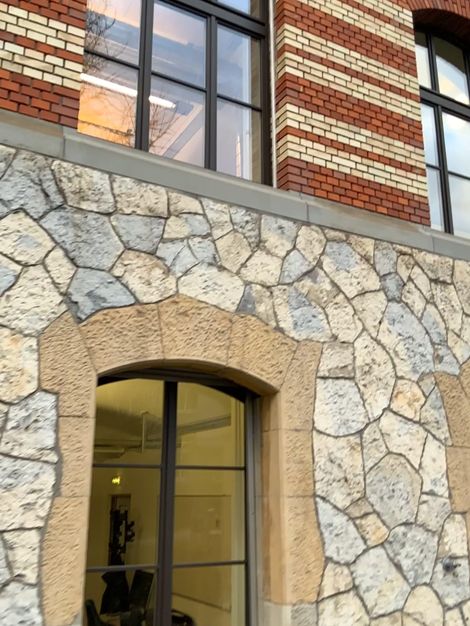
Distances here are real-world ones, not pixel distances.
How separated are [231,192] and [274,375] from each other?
4.52ft

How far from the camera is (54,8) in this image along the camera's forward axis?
4399mm

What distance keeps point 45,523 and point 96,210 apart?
6.23 ft

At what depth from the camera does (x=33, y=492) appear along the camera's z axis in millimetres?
3471

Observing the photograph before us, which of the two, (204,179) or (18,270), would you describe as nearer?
(18,270)

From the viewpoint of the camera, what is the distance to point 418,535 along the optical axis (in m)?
4.74

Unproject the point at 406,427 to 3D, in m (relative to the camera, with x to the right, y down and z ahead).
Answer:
(1.32, 0.88, 4.94)

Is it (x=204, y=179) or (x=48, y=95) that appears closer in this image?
(x=48, y=95)

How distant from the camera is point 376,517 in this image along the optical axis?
459cm

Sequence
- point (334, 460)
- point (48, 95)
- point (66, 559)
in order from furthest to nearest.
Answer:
point (334, 460)
point (48, 95)
point (66, 559)

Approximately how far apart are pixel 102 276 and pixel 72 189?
22.8 inches

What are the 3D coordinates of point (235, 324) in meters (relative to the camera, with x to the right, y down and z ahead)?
(0.00, 0.08, 4.38)

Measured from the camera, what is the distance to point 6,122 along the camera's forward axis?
396cm

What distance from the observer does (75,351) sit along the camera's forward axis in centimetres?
378

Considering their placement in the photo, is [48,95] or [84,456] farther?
[48,95]

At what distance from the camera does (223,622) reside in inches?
186

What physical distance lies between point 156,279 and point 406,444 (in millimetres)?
2310

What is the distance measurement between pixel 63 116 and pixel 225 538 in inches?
130

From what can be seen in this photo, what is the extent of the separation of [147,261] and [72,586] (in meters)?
1.99

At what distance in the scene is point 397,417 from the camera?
491 cm

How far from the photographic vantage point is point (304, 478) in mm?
4290

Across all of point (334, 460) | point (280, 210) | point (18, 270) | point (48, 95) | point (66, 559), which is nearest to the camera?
point (66, 559)

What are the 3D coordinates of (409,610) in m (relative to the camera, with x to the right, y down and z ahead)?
(1.24, 2.11, 4.54)
